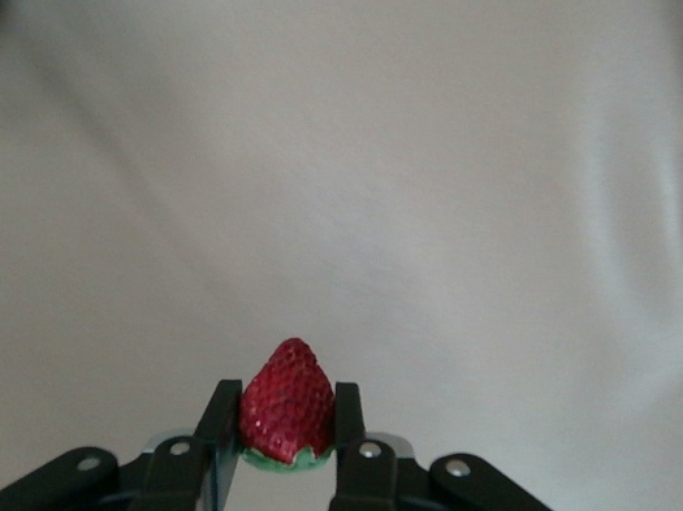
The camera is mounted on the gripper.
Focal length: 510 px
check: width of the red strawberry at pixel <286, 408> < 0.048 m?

Yep.

